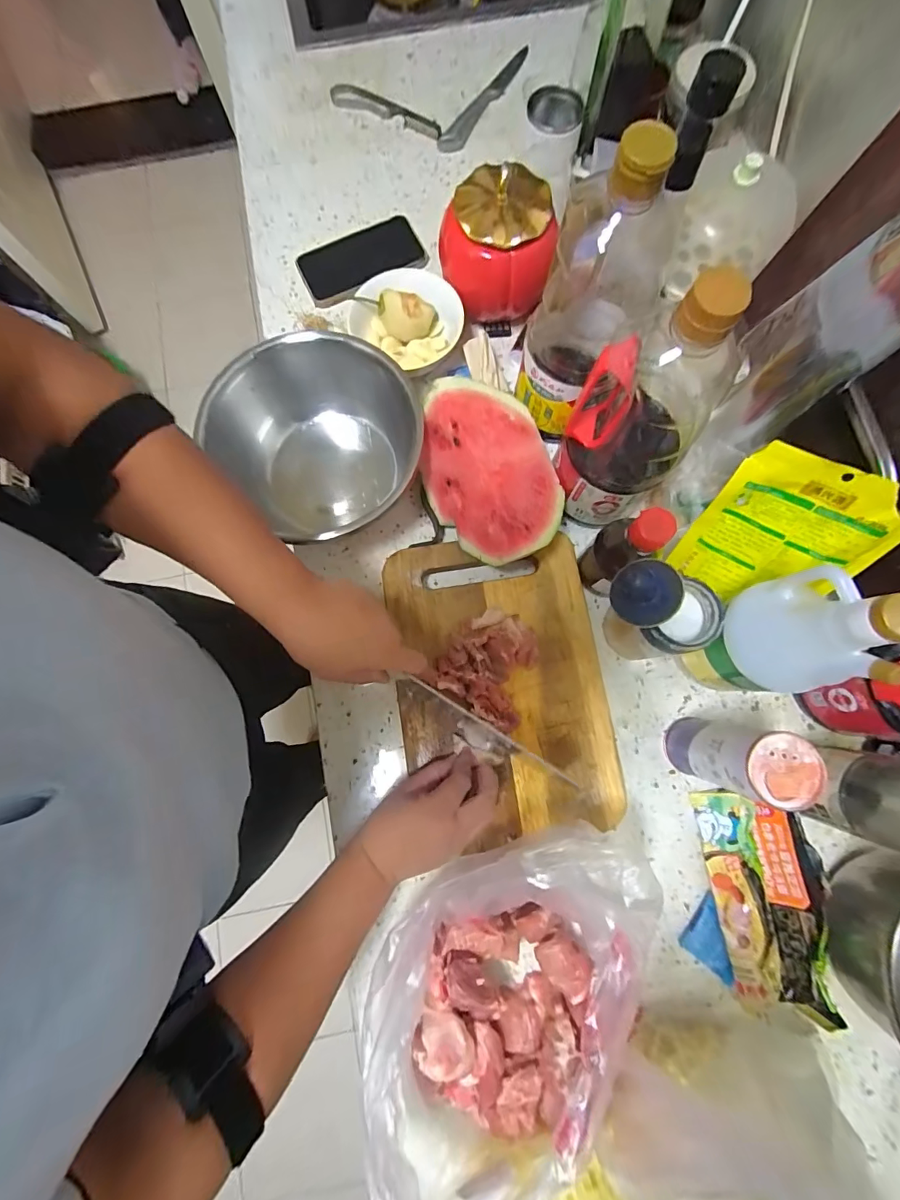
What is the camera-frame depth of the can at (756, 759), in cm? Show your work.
Opposite edges: (665, 732), (826, 787)
Real size across the line of sight ≈ 14.6 cm
Size in pixels = √((826 − 665)² + (787 − 732)²) = 170 px
Focal length ≈ 460 px
Distance from the camera = focal length × real size / size in pixels = 460 × 14.6 / 170 = 39.5 cm
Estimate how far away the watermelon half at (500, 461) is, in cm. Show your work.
Opposite edges: (449, 378), (521, 560)
Real size across the line of sight ≈ 19.0 cm
Size in pixels = √((521 − 449)² + (560 − 378)²) = 196 px
Distance from the camera = focal length × real size / size in pixels = 460 × 19.0 / 196 = 44.6 cm
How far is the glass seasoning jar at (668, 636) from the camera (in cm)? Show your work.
Opposite edges: (607, 645), (720, 600)
Real size across the line of sight ≈ 11.2 cm
Size in pixels = √((720 − 607)² + (645 − 600)²) = 122 px
Distance from the camera = focal length × real size / size in pixels = 460 × 11.2 / 122 = 42.2 cm
